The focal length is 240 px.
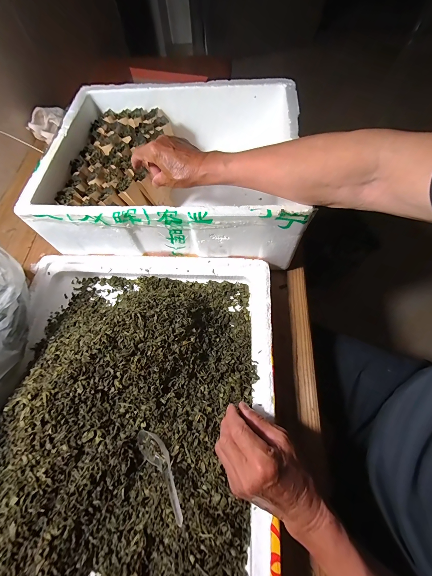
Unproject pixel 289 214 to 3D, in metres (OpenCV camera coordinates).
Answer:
(0.104, -0.104, 0.338)

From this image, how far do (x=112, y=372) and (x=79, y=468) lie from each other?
0.408 feet

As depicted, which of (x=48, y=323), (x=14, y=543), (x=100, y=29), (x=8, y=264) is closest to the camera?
(x=14, y=543)

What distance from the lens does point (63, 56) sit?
4.424 feet

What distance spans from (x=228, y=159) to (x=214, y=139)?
0.30m

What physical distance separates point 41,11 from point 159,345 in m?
1.90

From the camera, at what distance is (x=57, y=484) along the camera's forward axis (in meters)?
0.31

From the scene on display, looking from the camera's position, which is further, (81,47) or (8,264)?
(81,47)

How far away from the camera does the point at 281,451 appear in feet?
0.89

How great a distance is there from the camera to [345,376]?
45.4cm

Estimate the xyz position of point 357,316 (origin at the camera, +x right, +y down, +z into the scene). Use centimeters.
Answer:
(60.2, 12.1, 100.9)

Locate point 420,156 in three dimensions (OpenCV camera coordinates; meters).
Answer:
(0.193, -0.124, 0.225)

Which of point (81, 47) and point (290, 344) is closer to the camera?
point (290, 344)

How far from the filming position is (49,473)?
309 mm

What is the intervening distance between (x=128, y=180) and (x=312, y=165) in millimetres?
328

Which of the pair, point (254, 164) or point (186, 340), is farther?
point (186, 340)

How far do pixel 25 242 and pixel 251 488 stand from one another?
64.4 cm

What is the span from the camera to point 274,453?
258 mm

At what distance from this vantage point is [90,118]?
1.705 ft

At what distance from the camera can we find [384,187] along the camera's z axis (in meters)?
0.26

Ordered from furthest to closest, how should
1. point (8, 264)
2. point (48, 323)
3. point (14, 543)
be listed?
point (48, 323) → point (8, 264) → point (14, 543)

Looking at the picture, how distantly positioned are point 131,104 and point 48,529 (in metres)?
0.74

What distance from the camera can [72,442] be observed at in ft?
1.06
